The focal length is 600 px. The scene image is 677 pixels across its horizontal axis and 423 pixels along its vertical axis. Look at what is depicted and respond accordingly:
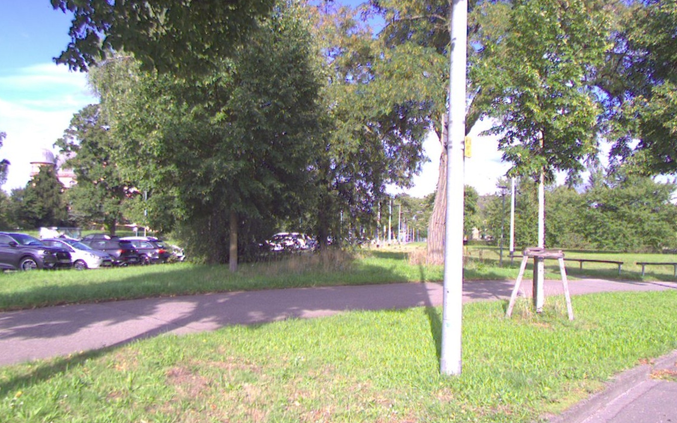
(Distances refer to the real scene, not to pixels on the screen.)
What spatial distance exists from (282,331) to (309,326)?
61 cm

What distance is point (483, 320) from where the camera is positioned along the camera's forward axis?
9590mm

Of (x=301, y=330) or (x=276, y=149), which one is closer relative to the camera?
(x=301, y=330)

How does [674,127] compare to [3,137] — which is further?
[3,137]

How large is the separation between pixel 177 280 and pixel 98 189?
189ft

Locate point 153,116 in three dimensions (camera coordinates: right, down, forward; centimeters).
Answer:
(-488, -239, 1542)

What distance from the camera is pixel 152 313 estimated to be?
9870 mm

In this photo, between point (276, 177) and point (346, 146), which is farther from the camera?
point (346, 146)

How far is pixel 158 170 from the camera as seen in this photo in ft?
52.8

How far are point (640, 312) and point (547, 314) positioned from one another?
3.13 m

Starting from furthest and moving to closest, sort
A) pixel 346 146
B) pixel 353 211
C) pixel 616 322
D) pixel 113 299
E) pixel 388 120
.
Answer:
pixel 353 211
pixel 388 120
pixel 346 146
pixel 113 299
pixel 616 322

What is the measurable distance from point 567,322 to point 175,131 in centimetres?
943

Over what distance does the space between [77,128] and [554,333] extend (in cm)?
7125

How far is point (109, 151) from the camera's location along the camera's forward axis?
16.9m

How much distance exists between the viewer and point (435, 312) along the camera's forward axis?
10.8 m

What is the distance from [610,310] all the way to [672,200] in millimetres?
57447

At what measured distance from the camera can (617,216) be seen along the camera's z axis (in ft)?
211

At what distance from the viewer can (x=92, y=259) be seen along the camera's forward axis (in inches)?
943

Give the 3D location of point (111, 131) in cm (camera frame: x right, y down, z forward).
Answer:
(-627, -212, 1614)

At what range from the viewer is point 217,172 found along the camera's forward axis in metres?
15.0

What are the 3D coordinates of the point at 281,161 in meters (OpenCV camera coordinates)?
(-1.54, -1.27, 15.75)

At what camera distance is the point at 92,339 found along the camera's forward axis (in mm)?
7423

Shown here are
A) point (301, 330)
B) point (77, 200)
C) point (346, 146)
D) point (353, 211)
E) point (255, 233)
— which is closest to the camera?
point (301, 330)
